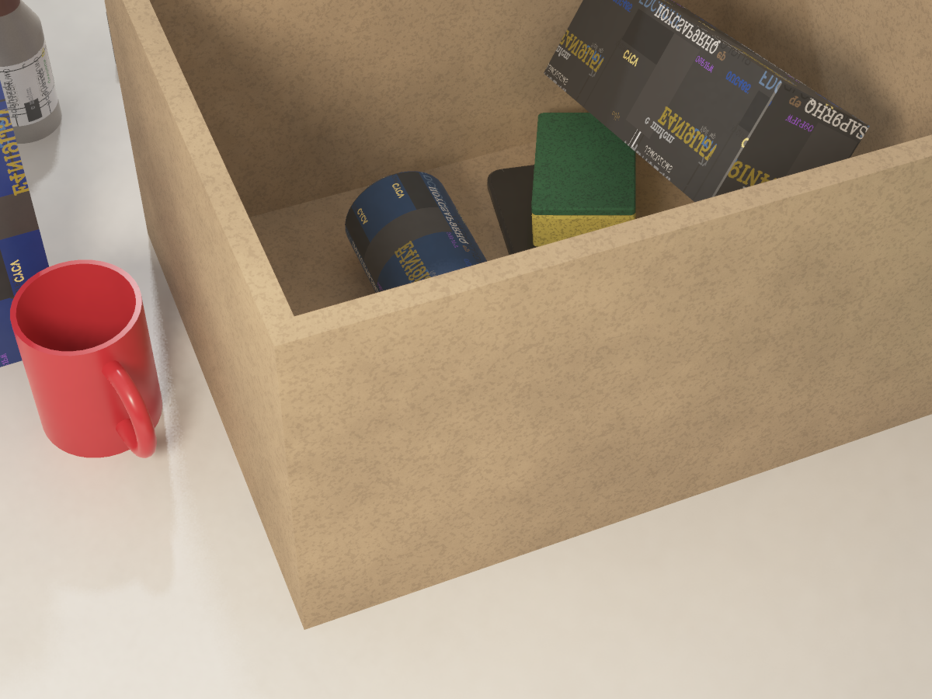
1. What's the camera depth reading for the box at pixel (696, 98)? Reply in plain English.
Roughly 79.9 centimetres from the viewpoint.
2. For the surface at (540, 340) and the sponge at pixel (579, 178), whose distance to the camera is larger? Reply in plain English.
That's the sponge at pixel (579, 178).
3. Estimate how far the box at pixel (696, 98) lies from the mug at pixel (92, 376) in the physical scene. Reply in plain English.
Around 34.5 centimetres, point to point.
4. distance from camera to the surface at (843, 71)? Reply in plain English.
The camera is 87.6 centimetres from the surface at (843, 71).
